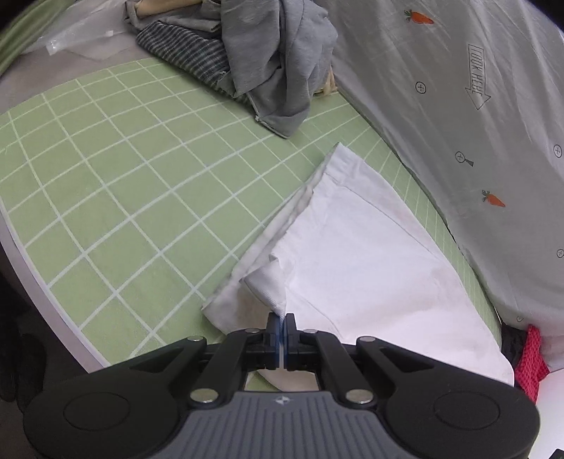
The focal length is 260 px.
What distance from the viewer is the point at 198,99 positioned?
0.274m

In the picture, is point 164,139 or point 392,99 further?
point 392,99

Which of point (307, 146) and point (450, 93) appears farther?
point (450, 93)

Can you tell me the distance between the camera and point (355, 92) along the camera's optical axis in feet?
1.740

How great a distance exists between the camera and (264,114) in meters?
0.313

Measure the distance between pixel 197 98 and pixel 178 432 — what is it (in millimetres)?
338

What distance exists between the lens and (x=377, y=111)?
538 mm

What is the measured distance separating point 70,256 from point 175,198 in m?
0.103

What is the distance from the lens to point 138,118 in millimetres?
216

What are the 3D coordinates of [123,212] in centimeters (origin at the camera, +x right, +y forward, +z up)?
(-12.6, 18.0, 3.5)

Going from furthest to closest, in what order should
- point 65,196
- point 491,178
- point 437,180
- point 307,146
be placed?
point 437,180 → point 491,178 → point 307,146 → point 65,196

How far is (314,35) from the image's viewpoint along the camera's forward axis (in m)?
0.255

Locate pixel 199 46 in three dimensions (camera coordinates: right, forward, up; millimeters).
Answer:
(-106, 246, 272)

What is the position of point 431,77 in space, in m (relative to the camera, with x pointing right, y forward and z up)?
(0.335, 0.411, 0.398)

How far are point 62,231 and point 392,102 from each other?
0.659 m

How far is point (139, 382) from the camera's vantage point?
6.1 cm

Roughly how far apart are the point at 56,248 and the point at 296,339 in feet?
0.585

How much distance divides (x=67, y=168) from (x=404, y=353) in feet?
0.863

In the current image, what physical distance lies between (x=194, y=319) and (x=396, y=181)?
0.475m

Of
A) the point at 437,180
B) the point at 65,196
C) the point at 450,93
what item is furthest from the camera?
the point at 437,180

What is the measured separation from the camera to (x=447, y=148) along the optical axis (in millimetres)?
492

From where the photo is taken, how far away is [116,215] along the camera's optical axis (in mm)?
176
